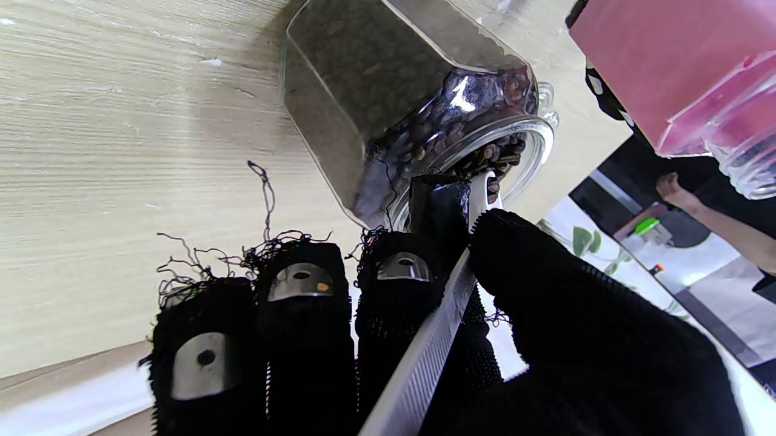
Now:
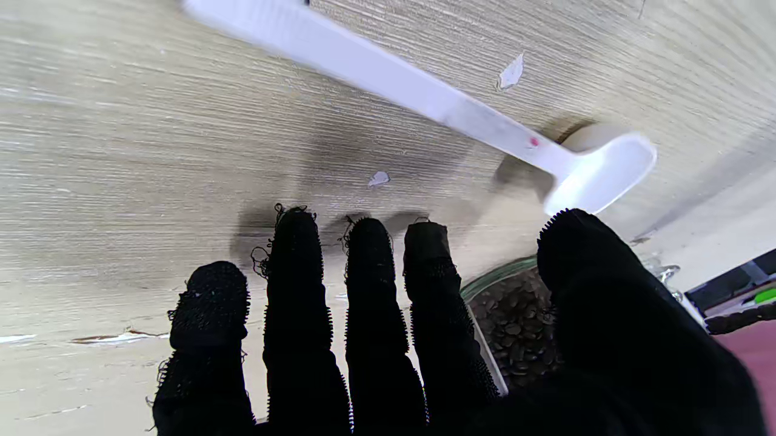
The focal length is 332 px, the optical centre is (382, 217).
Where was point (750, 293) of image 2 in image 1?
[632, 226]
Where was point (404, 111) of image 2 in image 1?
out of view
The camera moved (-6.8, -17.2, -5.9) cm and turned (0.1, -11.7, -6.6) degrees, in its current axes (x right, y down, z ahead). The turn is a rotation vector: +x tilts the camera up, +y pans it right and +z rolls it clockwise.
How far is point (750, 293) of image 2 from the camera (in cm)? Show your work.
Same point in image 1: (632, 226)
Lens distortion: too large to triangulate
Estimated depth ≈ 202.3 cm
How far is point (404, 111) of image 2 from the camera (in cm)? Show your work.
Same point in image 1: out of view, so can't triangulate
Estimated depth ≈ 10.7 cm
